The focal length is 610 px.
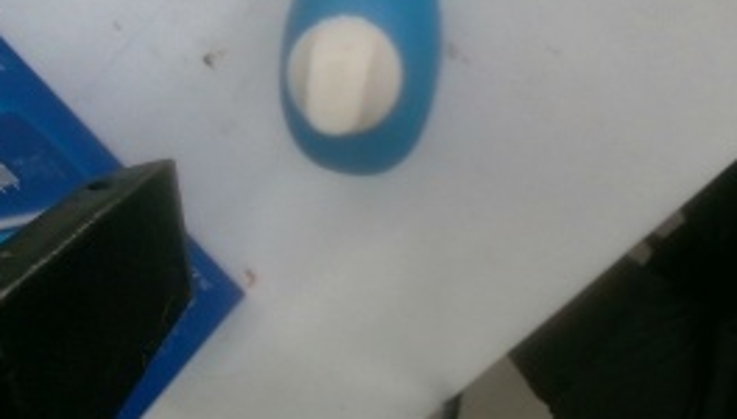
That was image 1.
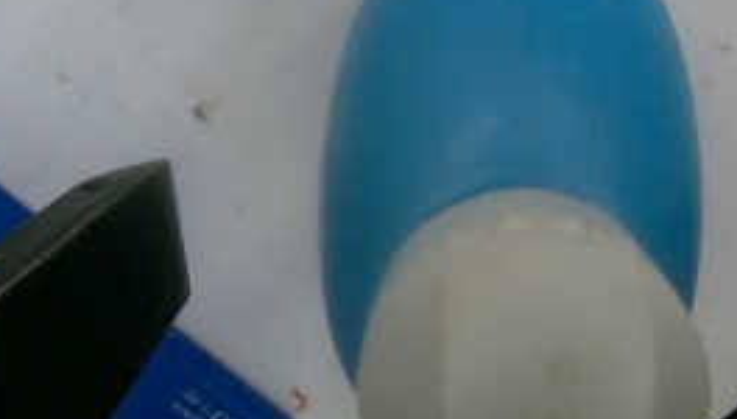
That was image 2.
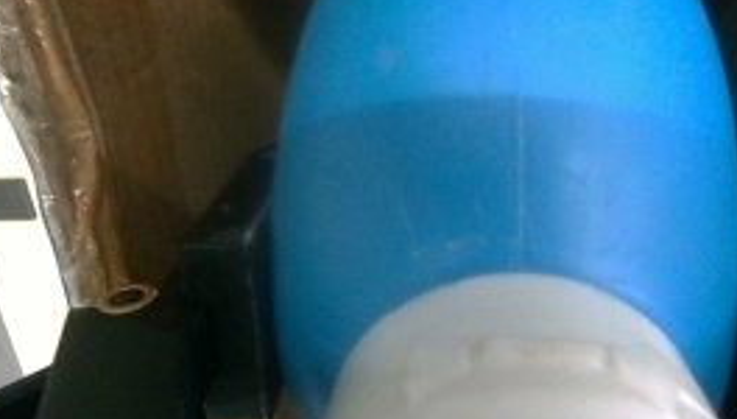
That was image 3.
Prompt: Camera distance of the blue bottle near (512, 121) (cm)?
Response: 6.5 centimeters

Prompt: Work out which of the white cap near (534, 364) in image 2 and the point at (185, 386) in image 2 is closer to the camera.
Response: The white cap near (534, 364) in image 2

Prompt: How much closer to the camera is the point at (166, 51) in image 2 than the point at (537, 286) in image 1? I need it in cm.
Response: 13.3 centimeters

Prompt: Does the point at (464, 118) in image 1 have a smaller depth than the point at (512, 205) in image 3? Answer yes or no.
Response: No

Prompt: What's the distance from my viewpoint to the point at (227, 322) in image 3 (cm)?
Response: 7.7 centimeters

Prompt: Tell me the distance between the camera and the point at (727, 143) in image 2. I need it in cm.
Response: 22.4 centimeters

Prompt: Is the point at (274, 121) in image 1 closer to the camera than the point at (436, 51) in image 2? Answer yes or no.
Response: No

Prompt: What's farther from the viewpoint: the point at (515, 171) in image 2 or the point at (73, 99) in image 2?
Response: The point at (73, 99) in image 2

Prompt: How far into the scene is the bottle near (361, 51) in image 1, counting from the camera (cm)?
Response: 16.7 centimeters

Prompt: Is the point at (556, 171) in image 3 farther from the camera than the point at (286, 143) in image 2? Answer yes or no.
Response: No

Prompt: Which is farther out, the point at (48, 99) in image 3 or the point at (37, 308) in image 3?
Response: The point at (37, 308) in image 3

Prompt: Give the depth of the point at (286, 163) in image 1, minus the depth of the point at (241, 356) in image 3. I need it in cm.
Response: 29.4 centimeters

